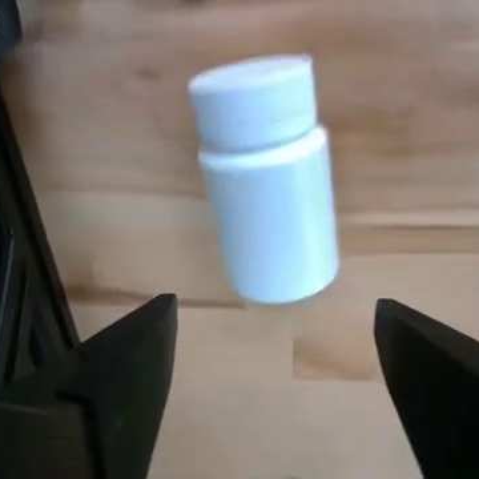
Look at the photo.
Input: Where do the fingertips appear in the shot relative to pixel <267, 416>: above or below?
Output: above
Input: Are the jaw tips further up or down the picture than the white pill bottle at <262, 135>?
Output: down
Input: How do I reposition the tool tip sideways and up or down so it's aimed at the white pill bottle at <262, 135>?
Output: 0.004m to the left; 0.043m up
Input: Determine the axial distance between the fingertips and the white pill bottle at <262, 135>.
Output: 0.025m
